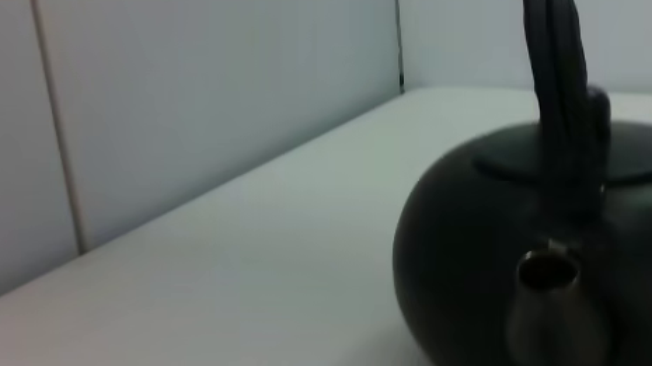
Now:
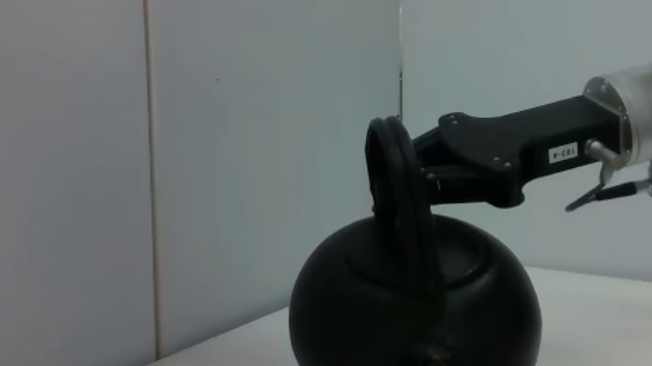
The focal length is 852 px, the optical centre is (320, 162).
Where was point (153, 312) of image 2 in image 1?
[66, 193]
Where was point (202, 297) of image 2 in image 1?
[138, 166]
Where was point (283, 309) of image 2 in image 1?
[255, 168]
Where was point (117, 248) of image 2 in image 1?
out of view
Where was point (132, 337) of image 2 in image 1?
[38, 230]
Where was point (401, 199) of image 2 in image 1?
moved
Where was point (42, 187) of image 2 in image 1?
out of view
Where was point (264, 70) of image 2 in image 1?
out of view
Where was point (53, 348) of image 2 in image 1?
out of view
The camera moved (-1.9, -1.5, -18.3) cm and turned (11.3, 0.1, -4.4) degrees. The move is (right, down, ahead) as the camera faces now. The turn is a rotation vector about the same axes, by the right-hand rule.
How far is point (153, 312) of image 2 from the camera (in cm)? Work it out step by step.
Same point in image 1: (66, 193)
Lens distortion: small
Corrected for the turn = (66, 193) rotated by (-11.3, -0.1, 4.4) degrees = (50, 344)
Shift in x = 50 - 153 = -103 px
Pixels from centre = 50 - 320 = -270 px
Depth = (focal length · move right - pixels from centre · move ahead) / shift = (852 · (-1.9) - (-270) · (-18.3)) / (-103) = (-1618.8 - 4941) / (-103) = -6559.8 / (-103) = 63.7 cm
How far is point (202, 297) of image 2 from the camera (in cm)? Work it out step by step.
Same point in image 1: (138, 166)
Lens distortion: small
Corrected for the turn = (138, 166) rotated by (-11.3, -0.1, 4.4) degrees = (127, 322)
Shift in x = 127 - 202 = -75 px
Pixels from centre = 127 - 320 = -193 px
Depth = (focal length · move right - pixels from centre · move ahead) / shift = (852 · (-1.9) - (-193) · (-18.3)) / (-75) = (-1618.8 - 3531.9) / (-75) = -5150.7 / (-75) = 68.7 cm
